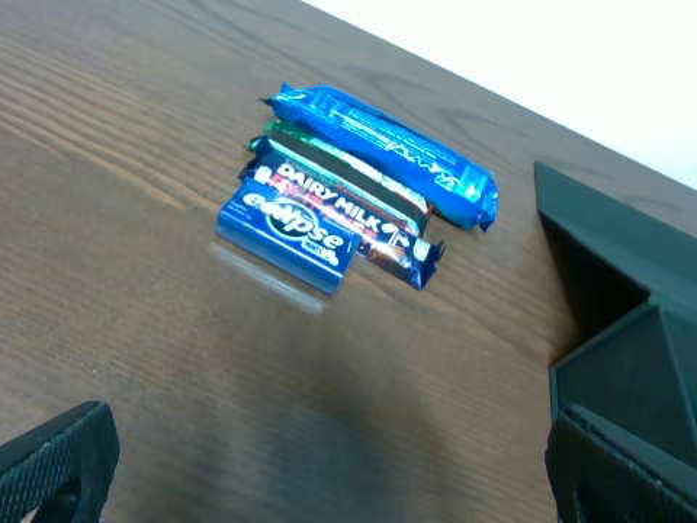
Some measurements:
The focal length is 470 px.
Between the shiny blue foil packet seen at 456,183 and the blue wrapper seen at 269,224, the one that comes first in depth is the blue wrapper.
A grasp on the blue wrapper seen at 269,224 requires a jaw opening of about 0.039 m.
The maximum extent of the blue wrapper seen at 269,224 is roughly 0.076 m.
